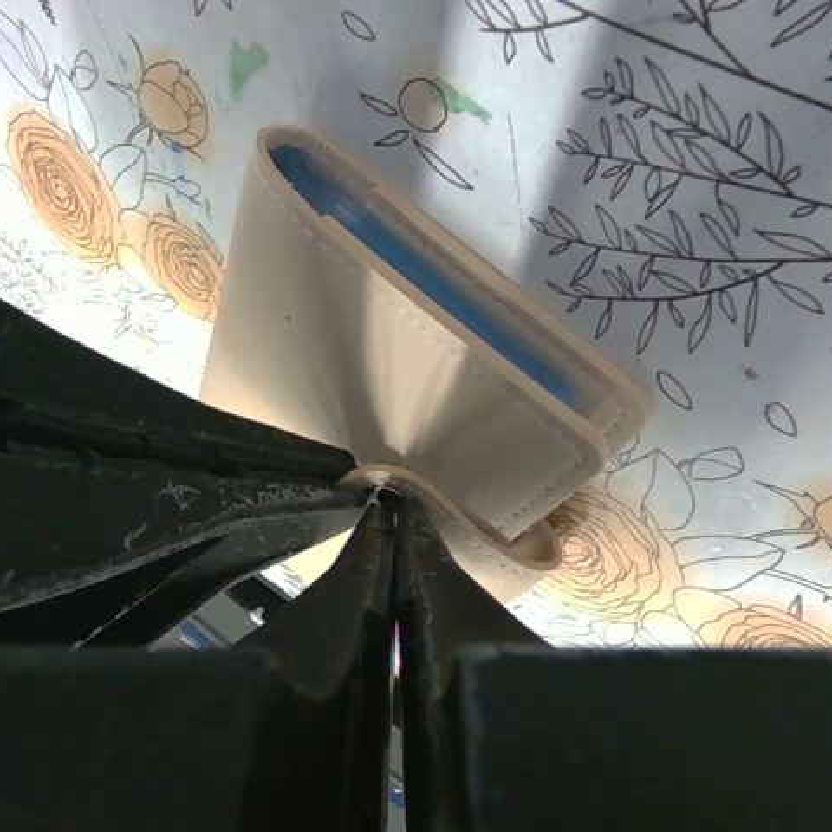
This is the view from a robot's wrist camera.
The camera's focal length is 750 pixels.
the tan wallet long side (millimeters): 73
depth of the tan wallet (millimeters): 123
